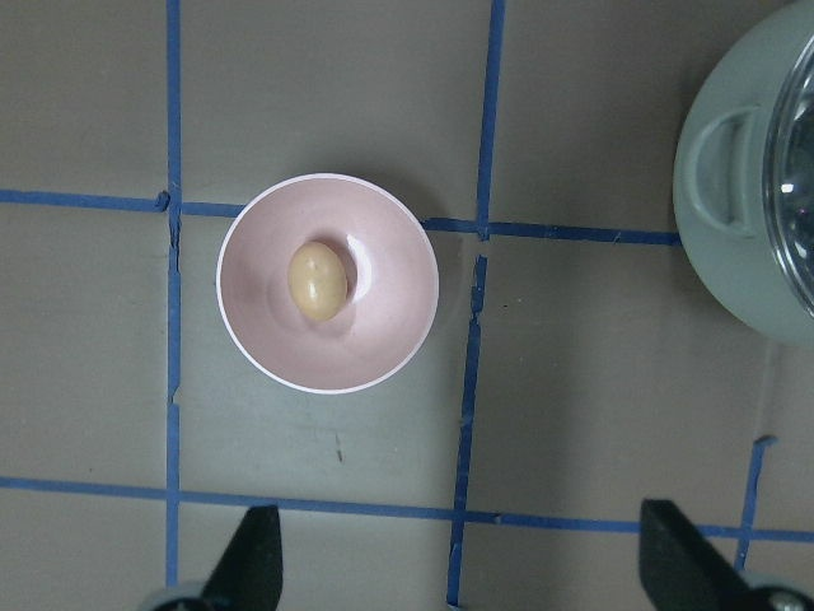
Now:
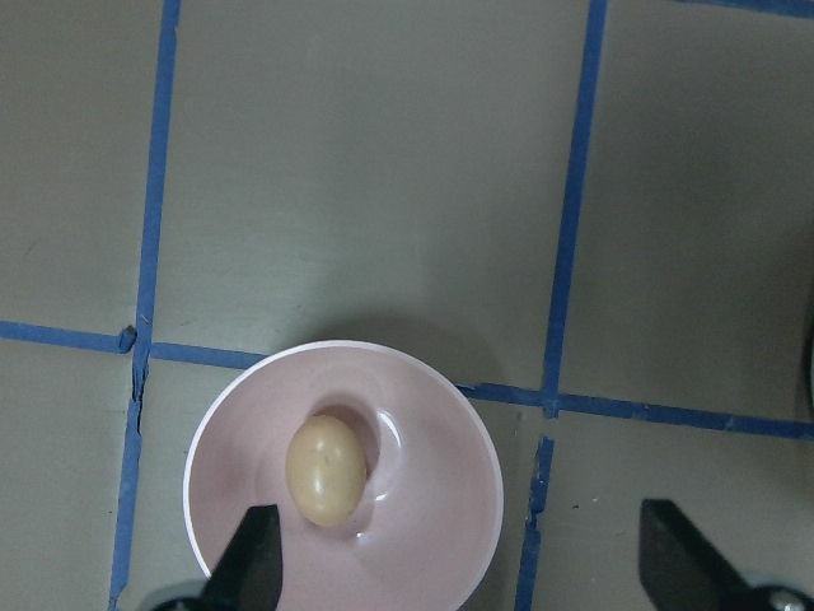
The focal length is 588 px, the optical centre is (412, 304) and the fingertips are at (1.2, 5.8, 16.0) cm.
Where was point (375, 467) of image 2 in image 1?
[355, 284]
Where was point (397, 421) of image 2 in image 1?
[368, 249]
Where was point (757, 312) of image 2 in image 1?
[635, 150]
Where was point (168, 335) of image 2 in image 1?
[193, 195]
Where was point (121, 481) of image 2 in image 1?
[168, 308]
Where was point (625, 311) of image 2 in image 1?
[535, 155]
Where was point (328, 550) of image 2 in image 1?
[323, 343]
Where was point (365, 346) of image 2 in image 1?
[335, 178]
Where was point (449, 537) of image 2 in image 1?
[407, 322]
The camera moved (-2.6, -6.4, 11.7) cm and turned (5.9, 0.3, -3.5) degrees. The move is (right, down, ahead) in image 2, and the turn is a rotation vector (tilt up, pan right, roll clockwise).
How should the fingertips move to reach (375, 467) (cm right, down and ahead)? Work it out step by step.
In image 1: (355, 284)
Lens distortion: small
Corrected for the turn = (355, 284) rotated by (-5.9, -0.3, 3.5) degrees = (351, 341)
Shift in y = 341 − 467 = -126 px
Pixels from centre = 341 − 304 = 37 px
Depth = (focal length × move down − pixels from centre × move ahead) ÷ shift = (588 × (-6.4) − 37 × 11.7) ÷ (-126) = (-3763.2 − 432.9) ÷ (-126) = -4196.1 ÷ (-126) = 33.3 cm
Right of the camera = (x − centre x) × depth ÷ focal length = (375 − 412) × 33.3 ÷ 588 = -2.1 cm
Down from the camera = (y − centre y) × depth ÷ focal length = (467 − 304) × 33.3 ÷ 588 = 9.2 cm
From the fingertips = (right, down, depth) − fingertips = (-2.1, 9.2, 33.3) − (1.2, 5.8, 16.0) = (-3.3, 3.4, 17.3) cm
If I closed now, would that point be between the fingertips? no
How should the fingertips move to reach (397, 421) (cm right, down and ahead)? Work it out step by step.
In image 1: (368, 249)
Lens distortion: small
Corrected for the turn = (368, 249) rotated by (-5.9, -0.3, 3.5) degrees = (367, 307)
Shift in y = 307 − 421 = -114 px
Pixels from centre = 307 − 304 = 3 px
Depth = (focal length × move down − pixels from centre × move ahead) ÷ shift = (588 × (-6.4) − 3 × 11.7) ÷ (-114) = (-3763.2 − 35.1) ÷ (-114) = -3798.3 ÷ (-114) = 33.3 cm
Right of the camera = (x − centre x) × depth ÷ focal length = (397 − 412) × 33.3 ÷ 588 = -0.8 cm
Down from the camera = (y − centre y) × depth ÷ focal length = (421 − 304) × 33.3 ÷ 588 = 6.6 cm
From the fingertips = (right, down, depth) − fingertips = (-0.8, 6.6, 33.3) − (1.2, 5.8, 16.0) = (-2.0, 0.8, 17.3) cm
If I closed now, would that point be between the fingertips? no
